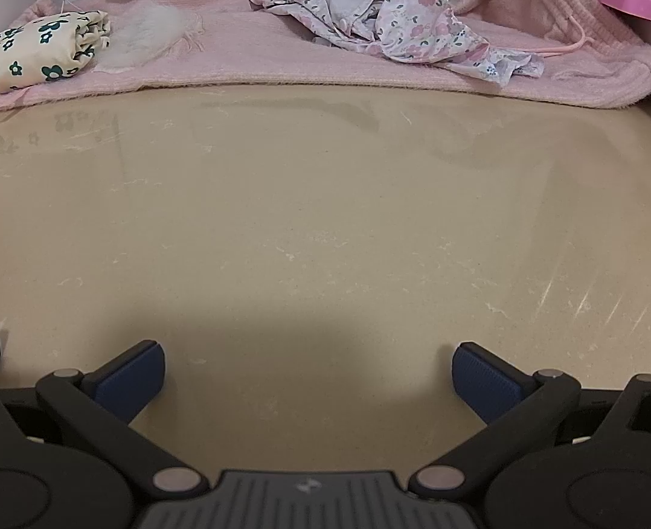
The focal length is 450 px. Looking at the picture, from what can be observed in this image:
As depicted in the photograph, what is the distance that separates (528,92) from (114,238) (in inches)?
14.54

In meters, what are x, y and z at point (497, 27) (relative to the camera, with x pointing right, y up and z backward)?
(0.233, 0.313, -0.513)

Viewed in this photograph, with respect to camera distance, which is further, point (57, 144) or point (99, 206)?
point (57, 144)

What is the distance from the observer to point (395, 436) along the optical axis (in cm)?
14.0

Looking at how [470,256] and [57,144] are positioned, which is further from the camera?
[57,144]

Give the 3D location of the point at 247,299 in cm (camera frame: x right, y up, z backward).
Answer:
(-3.2, -1.5, -18.4)

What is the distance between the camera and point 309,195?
0.242 metres

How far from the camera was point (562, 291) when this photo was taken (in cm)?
19.1

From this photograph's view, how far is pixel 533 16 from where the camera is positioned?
1.626ft

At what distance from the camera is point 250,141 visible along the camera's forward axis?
0.288 metres

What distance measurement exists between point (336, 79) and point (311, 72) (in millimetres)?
23

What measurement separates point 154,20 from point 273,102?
0.190 metres

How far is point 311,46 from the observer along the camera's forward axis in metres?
0.419

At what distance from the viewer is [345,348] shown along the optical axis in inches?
6.57

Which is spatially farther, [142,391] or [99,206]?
[99,206]

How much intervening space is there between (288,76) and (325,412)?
308 millimetres

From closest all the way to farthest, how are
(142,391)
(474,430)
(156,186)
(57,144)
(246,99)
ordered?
(142,391)
(474,430)
(156,186)
(57,144)
(246,99)

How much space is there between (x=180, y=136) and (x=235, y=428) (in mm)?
222

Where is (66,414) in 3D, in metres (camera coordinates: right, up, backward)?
(-0.046, -0.027, -0.068)

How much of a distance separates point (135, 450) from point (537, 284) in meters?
0.185

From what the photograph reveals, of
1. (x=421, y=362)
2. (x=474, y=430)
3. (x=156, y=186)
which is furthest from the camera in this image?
(x=156, y=186)

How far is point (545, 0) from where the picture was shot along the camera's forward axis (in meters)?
0.464

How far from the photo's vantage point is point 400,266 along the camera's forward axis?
202mm
